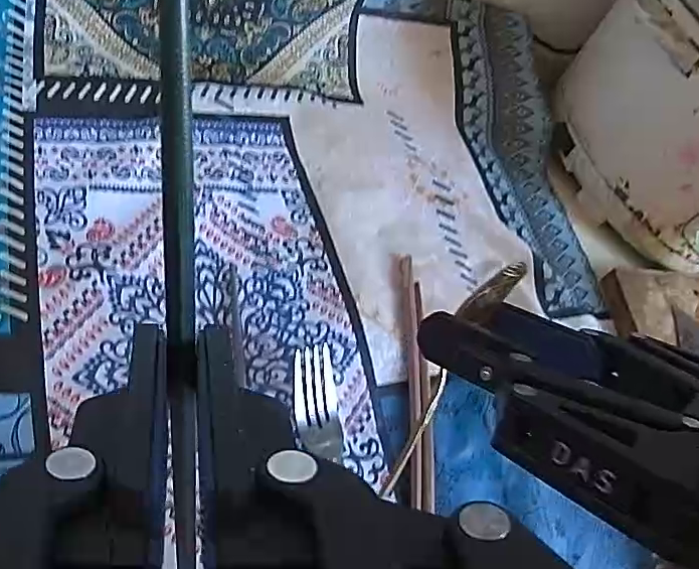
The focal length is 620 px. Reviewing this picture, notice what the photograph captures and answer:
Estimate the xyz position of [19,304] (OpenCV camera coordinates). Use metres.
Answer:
(-0.156, 0.013, 0.266)

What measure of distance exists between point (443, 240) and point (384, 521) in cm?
35.8

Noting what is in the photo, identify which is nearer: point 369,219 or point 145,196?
point 145,196

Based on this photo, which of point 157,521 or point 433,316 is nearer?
point 157,521

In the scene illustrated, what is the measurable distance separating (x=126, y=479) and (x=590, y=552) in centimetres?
36.4

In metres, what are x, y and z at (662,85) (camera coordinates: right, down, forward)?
(0.256, -0.140, 0.428)

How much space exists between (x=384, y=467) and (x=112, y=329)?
6.16 inches

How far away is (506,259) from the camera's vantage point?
0.439 metres

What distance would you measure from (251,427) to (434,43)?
464 millimetres

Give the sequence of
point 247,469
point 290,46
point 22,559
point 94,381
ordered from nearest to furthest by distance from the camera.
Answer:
point 22,559 → point 247,469 → point 94,381 → point 290,46

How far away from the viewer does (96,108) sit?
34.5 centimetres

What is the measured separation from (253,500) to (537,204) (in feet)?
1.517

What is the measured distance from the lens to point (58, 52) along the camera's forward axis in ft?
1.161

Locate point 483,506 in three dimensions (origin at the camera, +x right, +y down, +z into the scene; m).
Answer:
(0.019, 0.030, 0.080)

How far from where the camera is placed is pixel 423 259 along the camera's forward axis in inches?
15.88

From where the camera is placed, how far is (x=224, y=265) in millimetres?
333

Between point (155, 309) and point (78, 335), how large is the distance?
42mm

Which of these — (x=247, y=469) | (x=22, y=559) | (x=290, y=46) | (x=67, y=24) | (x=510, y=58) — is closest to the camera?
(x=22, y=559)

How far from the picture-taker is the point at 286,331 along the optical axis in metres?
0.328

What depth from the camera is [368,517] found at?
0.077 m

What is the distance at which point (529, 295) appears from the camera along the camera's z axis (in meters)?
0.429

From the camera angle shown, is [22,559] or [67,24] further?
[67,24]

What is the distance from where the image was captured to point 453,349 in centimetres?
21.8
